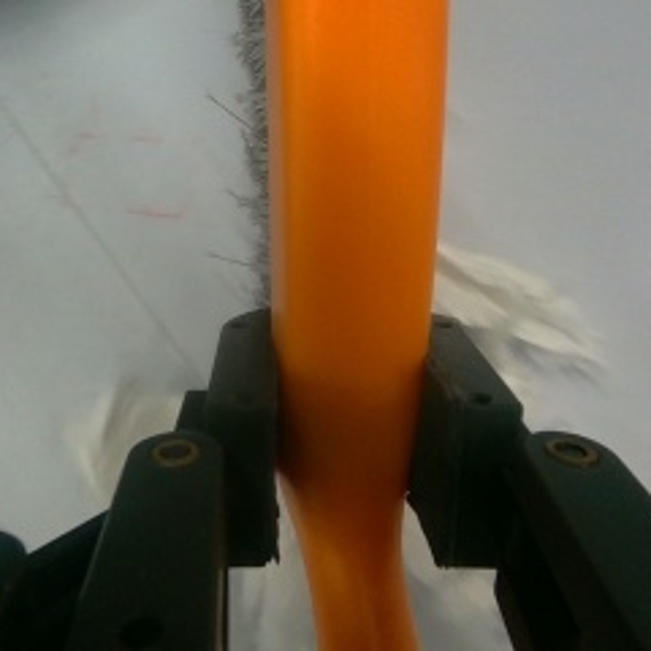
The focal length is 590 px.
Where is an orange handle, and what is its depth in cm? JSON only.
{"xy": [353, 52], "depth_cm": 7.3}
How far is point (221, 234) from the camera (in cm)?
16.6
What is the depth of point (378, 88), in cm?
7.4
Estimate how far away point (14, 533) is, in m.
0.172
